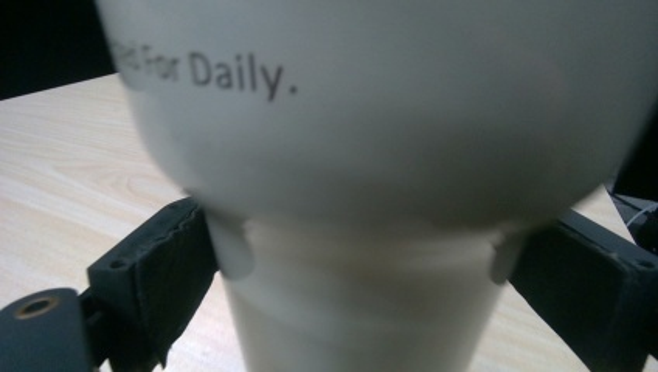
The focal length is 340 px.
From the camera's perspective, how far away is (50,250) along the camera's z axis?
0.241 metres

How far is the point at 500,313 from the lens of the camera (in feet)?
0.659

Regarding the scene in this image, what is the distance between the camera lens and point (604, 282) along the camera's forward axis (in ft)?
0.207

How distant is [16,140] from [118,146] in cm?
12.3

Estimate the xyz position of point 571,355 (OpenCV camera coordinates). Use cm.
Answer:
(13.2, 9.2, 18.1)

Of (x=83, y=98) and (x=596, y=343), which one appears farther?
(x=83, y=98)

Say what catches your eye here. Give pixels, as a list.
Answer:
- tumbler (388, 155)

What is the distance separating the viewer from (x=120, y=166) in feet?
1.135

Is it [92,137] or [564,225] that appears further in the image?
[92,137]

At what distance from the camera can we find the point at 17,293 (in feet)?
0.681

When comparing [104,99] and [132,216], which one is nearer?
[132,216]

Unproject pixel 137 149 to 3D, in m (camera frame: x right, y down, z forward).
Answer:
(-0.216, -0.041, 0.380)

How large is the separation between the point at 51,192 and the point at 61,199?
16 millimetres

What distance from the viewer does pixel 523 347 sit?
18.4 cm

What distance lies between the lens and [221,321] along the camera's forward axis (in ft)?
0.656

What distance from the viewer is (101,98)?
53.6cm

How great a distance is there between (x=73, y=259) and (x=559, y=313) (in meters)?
0.279

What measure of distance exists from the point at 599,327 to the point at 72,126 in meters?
0.543
